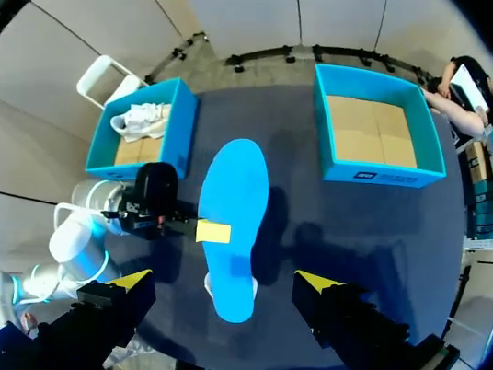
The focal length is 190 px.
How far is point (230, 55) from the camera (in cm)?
142.3
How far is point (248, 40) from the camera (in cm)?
124.0
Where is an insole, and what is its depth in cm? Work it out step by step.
Location: (235, 215)
Opposite edges: (198, 225), (256, 233)
Size in pixels = √((256 - 198)² + (233 - 225)²) = 59 px
Real size ≈ 6.9 cm
Depth = focal length × real size / size in pixels = 190 × 6.9 / 59 = 22.2 cm
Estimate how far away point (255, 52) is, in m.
1.511
